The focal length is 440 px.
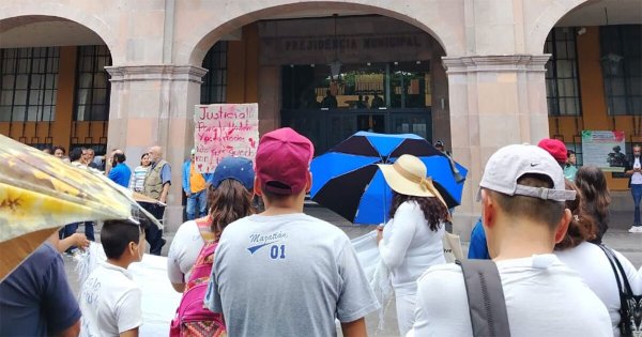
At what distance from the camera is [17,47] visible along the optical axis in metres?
18.2

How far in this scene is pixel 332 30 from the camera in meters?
16.0

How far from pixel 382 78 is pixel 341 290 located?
15.1 metres

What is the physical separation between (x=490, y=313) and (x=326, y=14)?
14.8 m

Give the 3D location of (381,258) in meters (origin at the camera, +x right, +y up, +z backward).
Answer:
(0.48, -0.72, -3.53)

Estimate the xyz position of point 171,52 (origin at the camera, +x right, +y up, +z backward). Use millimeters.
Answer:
(-4070, 3151, -12094)

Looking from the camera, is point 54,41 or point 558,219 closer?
point 558,219

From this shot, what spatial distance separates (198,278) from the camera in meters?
2.32

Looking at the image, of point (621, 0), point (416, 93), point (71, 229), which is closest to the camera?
point (71, 229)

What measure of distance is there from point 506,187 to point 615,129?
56.4 feet

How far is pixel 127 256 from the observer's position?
9.11ft

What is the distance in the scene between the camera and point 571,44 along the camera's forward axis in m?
16.1

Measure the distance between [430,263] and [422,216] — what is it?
386 millimetres

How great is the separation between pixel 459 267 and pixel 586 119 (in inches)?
676

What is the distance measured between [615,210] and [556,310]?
16.9 meters

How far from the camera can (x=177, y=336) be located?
2.39 meters

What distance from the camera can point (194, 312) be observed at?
2.26 meters

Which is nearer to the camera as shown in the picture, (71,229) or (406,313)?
(406,313)

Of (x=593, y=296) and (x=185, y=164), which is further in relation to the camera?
(x=185, y=164)

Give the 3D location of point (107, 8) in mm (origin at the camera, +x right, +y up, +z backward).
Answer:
(-5989, 4503, -12445)

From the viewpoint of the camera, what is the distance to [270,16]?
12648 mm

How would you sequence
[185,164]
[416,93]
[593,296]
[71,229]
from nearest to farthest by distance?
[593,296], [71,229], [185,164], [416,93]

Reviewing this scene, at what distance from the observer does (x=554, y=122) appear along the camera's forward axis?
15.9 meters
